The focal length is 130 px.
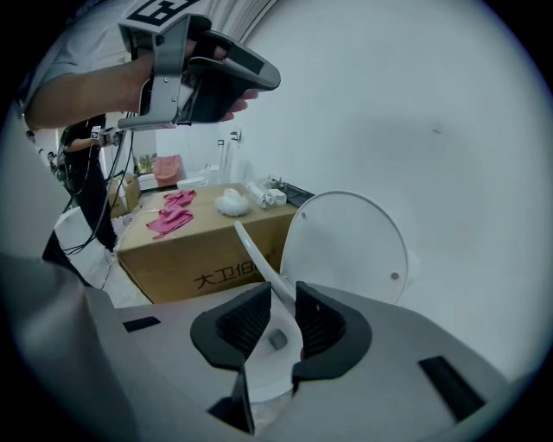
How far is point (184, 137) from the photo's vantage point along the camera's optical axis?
2498mm

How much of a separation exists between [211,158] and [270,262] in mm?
3389

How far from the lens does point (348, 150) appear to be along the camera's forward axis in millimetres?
431

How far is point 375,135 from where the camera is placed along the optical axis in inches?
13.01

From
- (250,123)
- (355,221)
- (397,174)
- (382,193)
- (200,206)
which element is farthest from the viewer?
(250,123)

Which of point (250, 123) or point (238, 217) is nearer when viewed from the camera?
point (238, 217)

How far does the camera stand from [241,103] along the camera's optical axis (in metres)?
0.135

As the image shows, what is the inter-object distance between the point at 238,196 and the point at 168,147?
12.206 feet

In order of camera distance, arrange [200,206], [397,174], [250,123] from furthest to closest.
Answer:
[250,123] → [200,206] → [397,174]

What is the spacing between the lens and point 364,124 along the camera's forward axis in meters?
0.350

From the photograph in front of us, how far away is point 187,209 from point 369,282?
712 mm

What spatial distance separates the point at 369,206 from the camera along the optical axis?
0.230 metres

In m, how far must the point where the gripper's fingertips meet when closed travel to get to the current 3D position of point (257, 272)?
0.551

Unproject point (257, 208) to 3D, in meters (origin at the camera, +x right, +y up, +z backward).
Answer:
(-0.103, 0.053, -0.585)

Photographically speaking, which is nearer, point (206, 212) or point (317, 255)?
point (317, 255)

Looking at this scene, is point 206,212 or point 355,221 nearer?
point 355,221

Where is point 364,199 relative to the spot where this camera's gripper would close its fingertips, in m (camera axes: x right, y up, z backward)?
(0.175, 0.094, -0.130)

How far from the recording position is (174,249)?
1.136 ft

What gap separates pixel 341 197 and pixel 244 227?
1.101 feet

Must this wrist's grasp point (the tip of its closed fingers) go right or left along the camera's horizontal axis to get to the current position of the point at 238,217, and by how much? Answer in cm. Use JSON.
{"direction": "left", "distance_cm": 15.6}

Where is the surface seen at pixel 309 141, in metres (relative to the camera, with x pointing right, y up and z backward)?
(0.143, 0.389, -0.578)

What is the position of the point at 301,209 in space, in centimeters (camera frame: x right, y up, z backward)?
(6.2, 3.3, -39.3)

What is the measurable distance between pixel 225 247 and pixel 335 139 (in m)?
0.607

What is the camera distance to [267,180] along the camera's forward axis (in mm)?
777

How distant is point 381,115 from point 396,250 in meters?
0.421

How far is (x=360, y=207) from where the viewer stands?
24.5 cm

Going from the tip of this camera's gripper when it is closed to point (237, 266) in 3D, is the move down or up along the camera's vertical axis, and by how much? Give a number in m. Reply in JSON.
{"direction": "down", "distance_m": 0.144}
